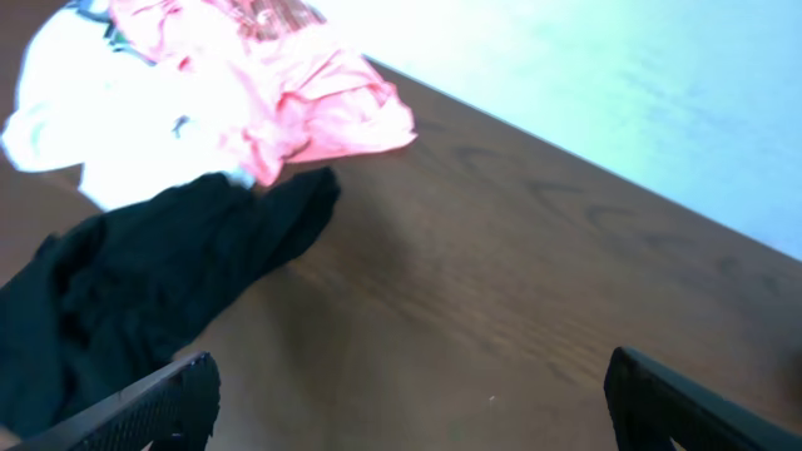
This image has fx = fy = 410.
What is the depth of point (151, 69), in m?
0.43
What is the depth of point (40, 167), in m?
0.36
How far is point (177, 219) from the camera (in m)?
0.33
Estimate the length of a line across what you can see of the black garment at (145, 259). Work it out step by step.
Actual span: about 12.3 cm
Opposite edges: (119, 209), (189, 341)
Apparent span = sqrt((189 - 119)^2 + (341 - 209)^2) = 149 px
